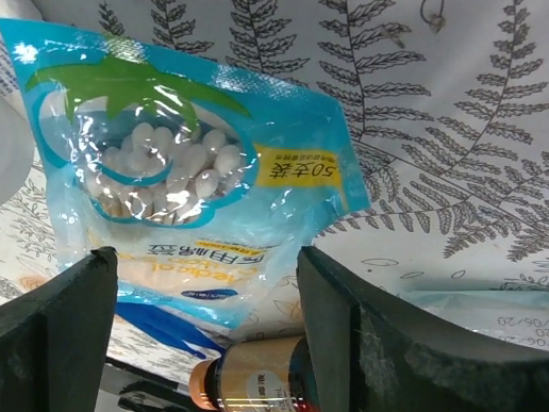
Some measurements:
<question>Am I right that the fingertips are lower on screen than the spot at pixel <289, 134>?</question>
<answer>yes</answer>
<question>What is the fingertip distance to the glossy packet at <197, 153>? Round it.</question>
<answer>0.05 m</answer>
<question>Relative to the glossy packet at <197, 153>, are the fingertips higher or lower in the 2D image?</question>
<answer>lower</answer>
